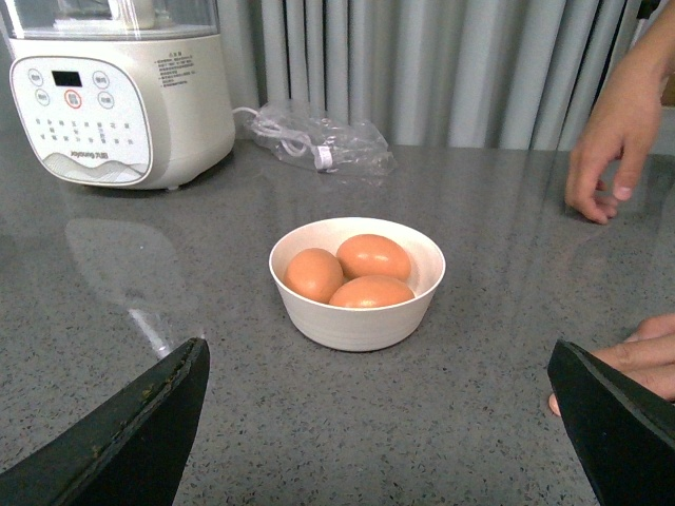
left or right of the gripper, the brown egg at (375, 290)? Right
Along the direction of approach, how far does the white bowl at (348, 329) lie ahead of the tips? 4.7in
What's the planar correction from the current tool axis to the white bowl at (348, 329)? Left by 0.1in, down by 3.6in
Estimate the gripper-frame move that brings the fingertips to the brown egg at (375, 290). Right by 0.6in, down by 3.0in, forward by 5.4in
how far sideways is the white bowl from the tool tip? Left by 0.1in
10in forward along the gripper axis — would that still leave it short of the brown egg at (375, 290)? No
